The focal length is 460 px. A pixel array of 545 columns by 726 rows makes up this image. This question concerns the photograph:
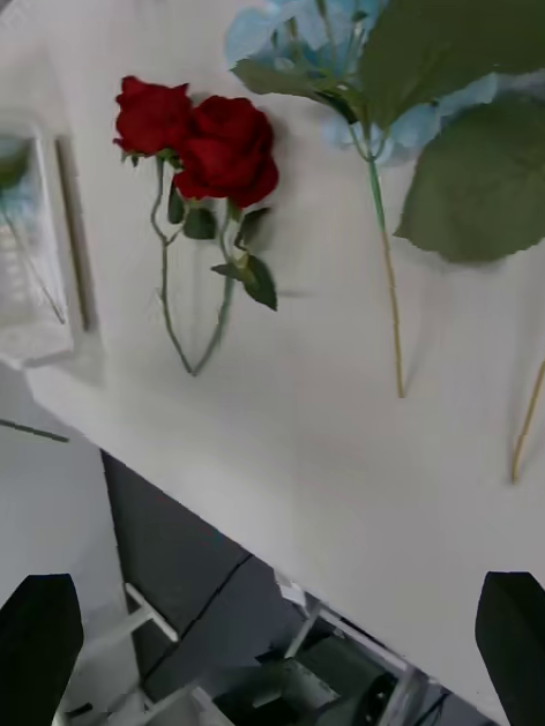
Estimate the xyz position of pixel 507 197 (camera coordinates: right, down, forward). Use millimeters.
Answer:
(136, -96, 262)

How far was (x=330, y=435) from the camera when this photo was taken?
16.39 inches

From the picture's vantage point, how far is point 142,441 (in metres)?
0.701

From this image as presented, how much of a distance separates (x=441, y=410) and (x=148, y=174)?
41.2 cm

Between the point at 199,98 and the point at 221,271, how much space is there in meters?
0.182

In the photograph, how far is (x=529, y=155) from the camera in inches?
9.80

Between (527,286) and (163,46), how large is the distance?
41.8 centimetres

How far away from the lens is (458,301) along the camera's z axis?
0.995ft

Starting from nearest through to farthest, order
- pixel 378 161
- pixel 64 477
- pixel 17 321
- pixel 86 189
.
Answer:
1. pixel 378 161
2. pixel 86 189
3. pixel 17 321
4. pixel 64 477

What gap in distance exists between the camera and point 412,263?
0.320 m

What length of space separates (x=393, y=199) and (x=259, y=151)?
0.121m

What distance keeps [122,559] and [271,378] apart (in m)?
3.011

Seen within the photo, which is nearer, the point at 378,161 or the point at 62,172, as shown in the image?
the point at 378,161

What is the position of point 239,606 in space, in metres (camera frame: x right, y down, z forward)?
(-0.149, 1.109, 2.049)

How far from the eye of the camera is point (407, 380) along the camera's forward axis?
0.346 metres

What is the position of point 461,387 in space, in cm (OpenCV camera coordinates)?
(13.2, 1.7, 31.7)

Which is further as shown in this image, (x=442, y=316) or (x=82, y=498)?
(x=82, y=498)

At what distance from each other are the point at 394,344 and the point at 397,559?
7.58 inches

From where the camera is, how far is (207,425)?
22.02 inches

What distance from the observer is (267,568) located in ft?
5.983

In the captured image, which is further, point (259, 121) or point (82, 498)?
point (82, 498)

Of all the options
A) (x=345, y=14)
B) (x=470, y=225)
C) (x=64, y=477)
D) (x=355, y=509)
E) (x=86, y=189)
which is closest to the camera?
(x=345, y=14)

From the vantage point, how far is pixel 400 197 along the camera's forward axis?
12.37 inches
